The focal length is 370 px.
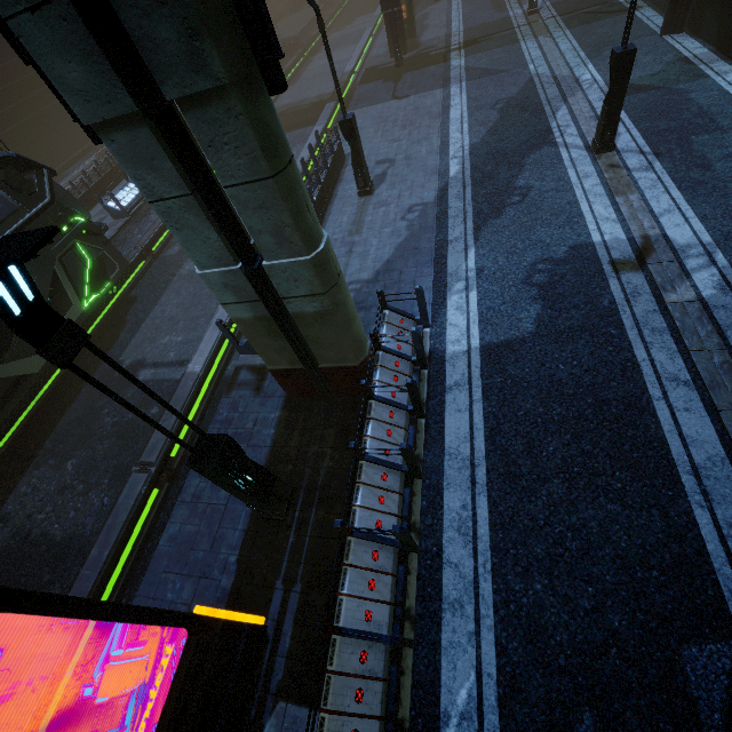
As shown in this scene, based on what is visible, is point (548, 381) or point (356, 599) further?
point (548, 381)

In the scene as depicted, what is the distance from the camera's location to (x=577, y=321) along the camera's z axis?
7.71 metres

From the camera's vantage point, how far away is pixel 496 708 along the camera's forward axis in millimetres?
4551

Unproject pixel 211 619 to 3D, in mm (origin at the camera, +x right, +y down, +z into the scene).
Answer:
(-2152, 3518, 5082)

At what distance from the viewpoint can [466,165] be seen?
12.8m

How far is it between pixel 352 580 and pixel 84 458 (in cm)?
945

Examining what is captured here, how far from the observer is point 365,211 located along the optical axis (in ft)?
41.5

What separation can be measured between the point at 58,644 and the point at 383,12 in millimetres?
30262

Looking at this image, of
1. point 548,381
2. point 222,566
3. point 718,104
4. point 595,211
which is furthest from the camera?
point 718,104

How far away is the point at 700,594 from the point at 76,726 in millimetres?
10076

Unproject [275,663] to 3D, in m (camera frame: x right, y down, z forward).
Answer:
(-1.34, 4.40, 5.41)

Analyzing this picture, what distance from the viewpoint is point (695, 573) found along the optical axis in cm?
484

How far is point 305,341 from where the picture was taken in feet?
21.6

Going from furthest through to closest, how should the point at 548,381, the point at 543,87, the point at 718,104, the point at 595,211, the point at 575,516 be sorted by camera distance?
the point at 543,87 → the point at 718,104 → the point at 595,211 → the point at 548,381 → the point at 575,516

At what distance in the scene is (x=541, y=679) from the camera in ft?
15.1

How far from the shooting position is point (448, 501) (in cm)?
618

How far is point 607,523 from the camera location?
543 cm

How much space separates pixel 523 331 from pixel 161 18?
7.37m

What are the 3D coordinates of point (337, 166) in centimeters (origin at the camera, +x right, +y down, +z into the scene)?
(-114, -809, 1484)

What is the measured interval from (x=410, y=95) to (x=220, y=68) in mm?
18815

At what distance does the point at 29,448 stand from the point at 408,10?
3158 centimetres

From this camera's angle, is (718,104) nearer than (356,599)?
No

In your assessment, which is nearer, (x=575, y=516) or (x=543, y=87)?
(x=575, y=516)
